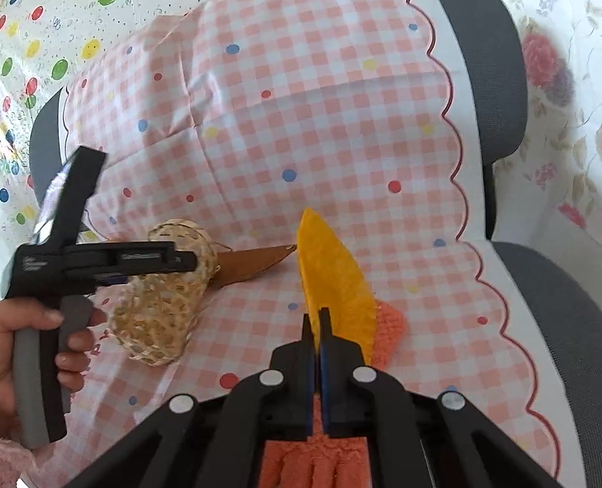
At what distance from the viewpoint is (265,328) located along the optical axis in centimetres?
24.1

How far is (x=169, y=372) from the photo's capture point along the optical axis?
205 millimetres

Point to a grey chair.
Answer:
(579, 339)

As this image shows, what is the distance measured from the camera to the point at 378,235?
31.9 cm

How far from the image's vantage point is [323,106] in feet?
0.878

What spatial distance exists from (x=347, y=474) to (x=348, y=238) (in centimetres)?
25.4

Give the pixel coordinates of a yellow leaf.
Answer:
[331, 274]

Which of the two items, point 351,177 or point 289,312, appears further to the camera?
point 351,177

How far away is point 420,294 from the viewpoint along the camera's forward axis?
0.800 ft

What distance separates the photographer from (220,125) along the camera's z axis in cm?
28.2

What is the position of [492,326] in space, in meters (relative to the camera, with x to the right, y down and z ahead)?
(0.157, 0.067, 0.187)

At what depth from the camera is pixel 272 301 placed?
0.888ft

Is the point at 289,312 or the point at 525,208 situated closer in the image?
the point at 289,312

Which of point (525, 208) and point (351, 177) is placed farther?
point (525, 208)

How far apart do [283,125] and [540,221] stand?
1.754ft

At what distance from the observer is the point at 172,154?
29.7 cm

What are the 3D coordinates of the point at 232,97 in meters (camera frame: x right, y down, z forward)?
(-0.075, -0.157, 0.268)

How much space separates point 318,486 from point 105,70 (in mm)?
506

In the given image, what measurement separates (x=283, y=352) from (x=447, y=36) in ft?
1.086

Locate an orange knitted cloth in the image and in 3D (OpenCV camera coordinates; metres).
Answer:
(312, 481), at (0.005, 0.131, 0.116)
